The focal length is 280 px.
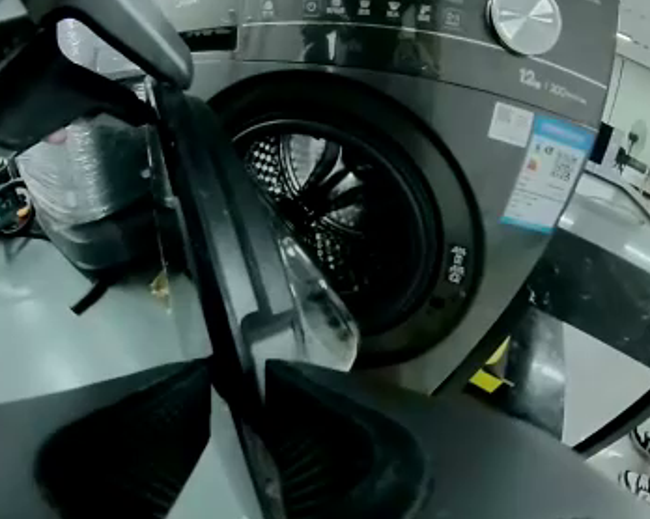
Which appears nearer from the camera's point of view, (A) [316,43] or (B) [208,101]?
(A) [316,43]

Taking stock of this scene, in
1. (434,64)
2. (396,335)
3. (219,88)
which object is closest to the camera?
(434,64)

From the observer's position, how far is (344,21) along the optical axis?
0.705ft

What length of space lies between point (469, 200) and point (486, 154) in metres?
0.050

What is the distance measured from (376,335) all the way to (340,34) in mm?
402

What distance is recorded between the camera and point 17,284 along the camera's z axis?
2.187 feet

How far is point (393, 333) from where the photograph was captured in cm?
43.3

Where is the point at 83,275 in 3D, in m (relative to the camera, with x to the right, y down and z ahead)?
(-0.857, 0.087, 0.783)

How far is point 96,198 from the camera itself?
66.0 cm

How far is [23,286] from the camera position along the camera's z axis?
2.195 feet

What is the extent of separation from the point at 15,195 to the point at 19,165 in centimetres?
45.2

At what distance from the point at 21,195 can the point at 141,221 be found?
2.734 feet

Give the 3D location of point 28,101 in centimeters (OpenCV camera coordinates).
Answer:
(-14.3, -7.7, 7.6)

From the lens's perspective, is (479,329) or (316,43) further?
(479,329)

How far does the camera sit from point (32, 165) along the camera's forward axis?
0.551 meters

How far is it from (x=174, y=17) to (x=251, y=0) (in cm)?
13.1

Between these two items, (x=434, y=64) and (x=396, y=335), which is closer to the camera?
(x=434, y=64)

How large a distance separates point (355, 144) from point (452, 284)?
0.665 feet

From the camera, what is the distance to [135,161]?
2.387 ft

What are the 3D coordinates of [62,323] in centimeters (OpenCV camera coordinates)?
(-79.7, 23.9, 64.1)

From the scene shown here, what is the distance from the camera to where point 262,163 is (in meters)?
0.376

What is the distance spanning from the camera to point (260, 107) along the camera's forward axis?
11.75 inches

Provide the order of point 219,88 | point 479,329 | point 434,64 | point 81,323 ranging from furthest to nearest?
point 81,323 > point 479,329 > point 219,88 > point 434,64
